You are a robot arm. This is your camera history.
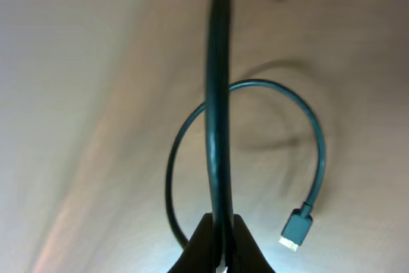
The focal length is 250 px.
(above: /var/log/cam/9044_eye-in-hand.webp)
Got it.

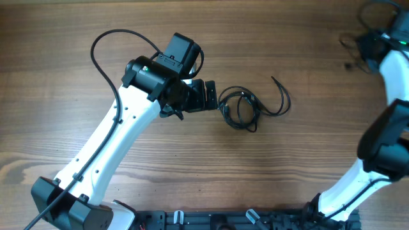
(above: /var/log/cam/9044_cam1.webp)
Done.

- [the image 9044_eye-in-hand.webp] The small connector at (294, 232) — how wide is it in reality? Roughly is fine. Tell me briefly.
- Something like 16 mm.
